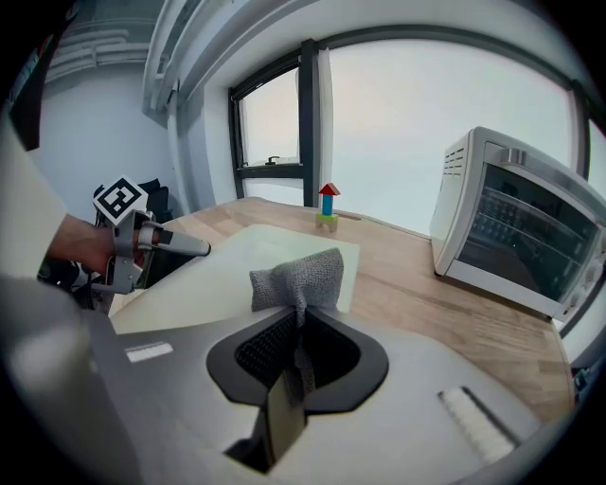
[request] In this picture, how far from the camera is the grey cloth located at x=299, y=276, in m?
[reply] 0.103 m.
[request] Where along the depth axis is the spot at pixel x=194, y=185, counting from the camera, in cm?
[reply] 147.3 cm.
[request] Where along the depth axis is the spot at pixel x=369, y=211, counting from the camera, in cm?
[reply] 80.1 cm.
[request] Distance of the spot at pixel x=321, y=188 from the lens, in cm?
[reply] 93.7 cm.
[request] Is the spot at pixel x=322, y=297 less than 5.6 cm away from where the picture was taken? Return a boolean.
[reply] False
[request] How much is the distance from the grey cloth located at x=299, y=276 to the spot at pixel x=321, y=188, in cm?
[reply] 91.7 cm.
